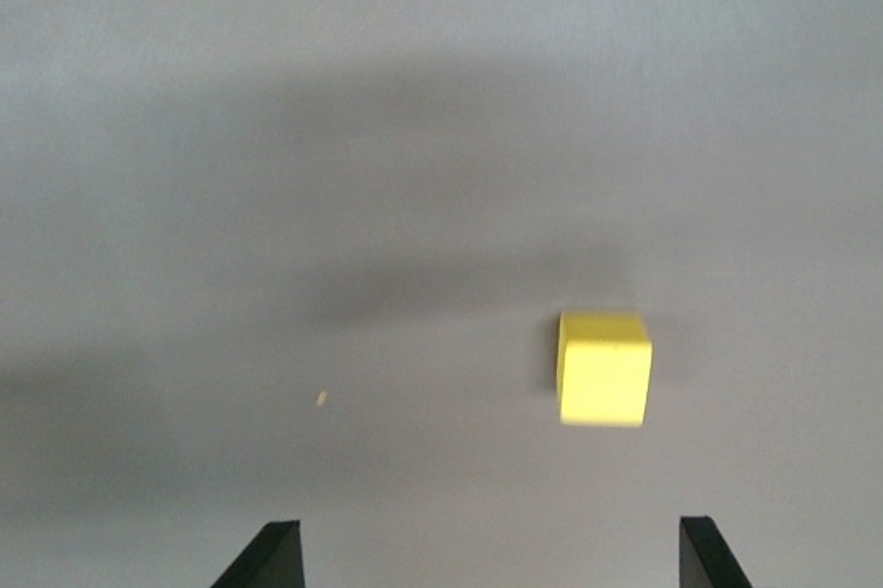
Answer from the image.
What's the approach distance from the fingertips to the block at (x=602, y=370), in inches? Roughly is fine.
8 inches more.
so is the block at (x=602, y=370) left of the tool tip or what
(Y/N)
N
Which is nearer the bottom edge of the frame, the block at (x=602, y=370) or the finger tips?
The finger tips are closer to the bottom edge than the block at (x=602, y=370).
